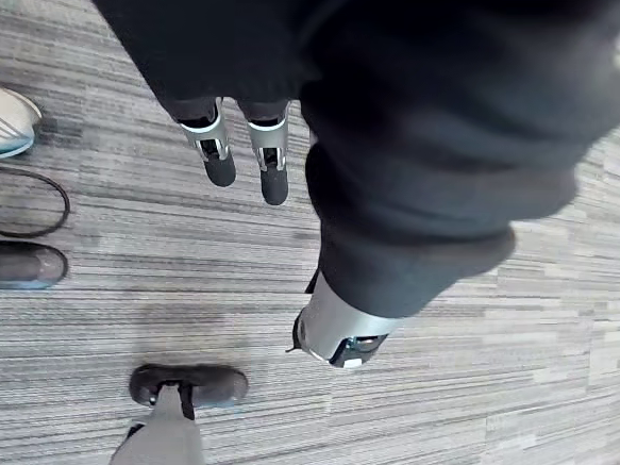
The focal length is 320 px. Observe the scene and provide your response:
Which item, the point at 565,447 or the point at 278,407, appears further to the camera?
the point at 565,447

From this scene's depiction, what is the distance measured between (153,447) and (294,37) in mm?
376

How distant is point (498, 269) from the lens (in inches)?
34.47

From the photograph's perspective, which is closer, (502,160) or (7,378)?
(502,160)

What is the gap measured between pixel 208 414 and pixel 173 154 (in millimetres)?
464

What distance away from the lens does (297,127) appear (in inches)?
24.82

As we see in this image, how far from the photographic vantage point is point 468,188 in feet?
0.22

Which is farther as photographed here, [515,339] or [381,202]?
[515,339]

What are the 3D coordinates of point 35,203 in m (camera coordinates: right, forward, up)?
(-0.409, 0.481, 0.042)

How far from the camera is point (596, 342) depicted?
1104 mm

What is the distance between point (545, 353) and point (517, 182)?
3.918ft

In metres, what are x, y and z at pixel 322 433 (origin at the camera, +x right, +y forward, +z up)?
(0.026, 0.664, -0.424)

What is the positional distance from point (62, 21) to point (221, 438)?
2.409ft

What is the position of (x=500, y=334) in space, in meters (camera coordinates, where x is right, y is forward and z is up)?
(0.529, 0.886, -0.285)

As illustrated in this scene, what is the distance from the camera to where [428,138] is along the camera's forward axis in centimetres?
6.2

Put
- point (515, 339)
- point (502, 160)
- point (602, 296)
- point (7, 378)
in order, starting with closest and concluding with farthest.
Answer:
point (502, 160), point (7, 378), point (515, 339), point (602, 296)

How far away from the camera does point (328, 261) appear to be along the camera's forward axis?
0.11 meters

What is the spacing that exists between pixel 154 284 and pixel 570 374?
1.28m

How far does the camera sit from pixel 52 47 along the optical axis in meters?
0.49

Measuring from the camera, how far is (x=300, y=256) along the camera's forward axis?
63.7cm

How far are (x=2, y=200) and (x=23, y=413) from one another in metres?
0.32

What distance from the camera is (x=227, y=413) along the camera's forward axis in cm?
58.5

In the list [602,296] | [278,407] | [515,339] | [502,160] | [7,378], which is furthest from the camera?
[602,296]
